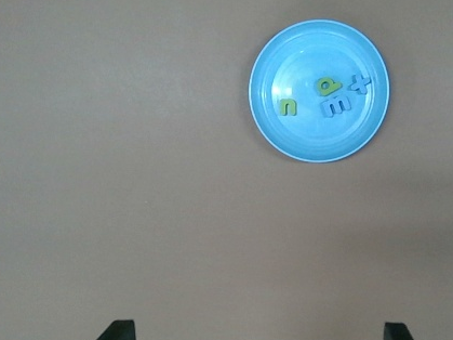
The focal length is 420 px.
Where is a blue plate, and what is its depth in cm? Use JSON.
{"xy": [272, 130], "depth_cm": 61.1}
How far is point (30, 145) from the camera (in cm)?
64.1
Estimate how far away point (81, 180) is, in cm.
64.7
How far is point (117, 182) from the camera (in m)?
0.646
